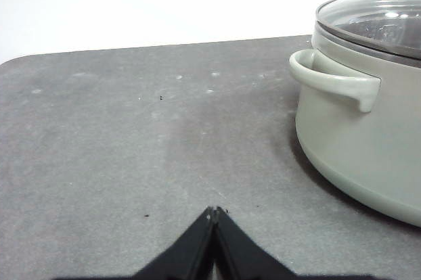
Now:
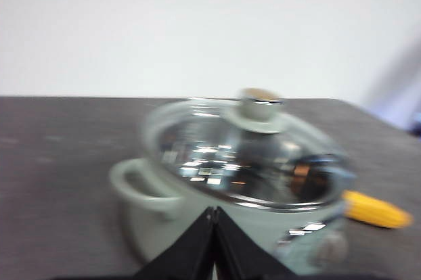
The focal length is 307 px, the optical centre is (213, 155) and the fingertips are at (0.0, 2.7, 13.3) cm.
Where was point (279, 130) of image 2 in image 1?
out of view
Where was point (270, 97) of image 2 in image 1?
out of view
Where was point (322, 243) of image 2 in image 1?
out of view
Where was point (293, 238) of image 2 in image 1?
out of view
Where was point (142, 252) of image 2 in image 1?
[319, 165]
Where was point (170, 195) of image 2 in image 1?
[361, 75]
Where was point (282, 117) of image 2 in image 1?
out of view
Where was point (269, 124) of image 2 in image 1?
out of view
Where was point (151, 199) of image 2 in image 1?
[336, 78]
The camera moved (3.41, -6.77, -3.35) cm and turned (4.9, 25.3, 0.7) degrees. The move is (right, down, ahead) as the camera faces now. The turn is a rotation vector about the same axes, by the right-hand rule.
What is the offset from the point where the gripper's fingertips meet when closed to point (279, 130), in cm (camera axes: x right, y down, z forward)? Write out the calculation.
In image 1: out of view, so can't triangulate
Estimated depth ≈ 30.9 cm
Right of the camera = (x - centre x) · depth / focal length = (279 - 213) · 30.9 / 307 = 6.6 cm
Down from the camera = (y - centre y) · depth / focal length = (130 - 155) · 30.9 / 307 = -2.5 cm
Offset = (right, down, depth) - fingertips = (6.6, -2.5, 30.9) - (0.0, 2.7, 13.3) = (6.6, -5.2, 17.6) cm
Between the fingers? no
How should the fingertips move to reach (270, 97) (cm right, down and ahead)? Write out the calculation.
In image 1: out of view, so can't triangulate
Estimated depth ≈ 31.1 cm
Right of the camera = (x - centre x) · depth / focal length = (270 - 213) · 31.1 / 307 = 5.8 cm
Down from the camera = (y - centre y) · depth / focal length = (97 - 155) · 31.1 / 307 = -5.9 cm
Offset = (right, down, depth) - fingertips = (5.8, -5.9, 31.1) - (0.0, 2.7, 13.3) = (5.8, -8.6, 17.8) cm
Between the fingers? no
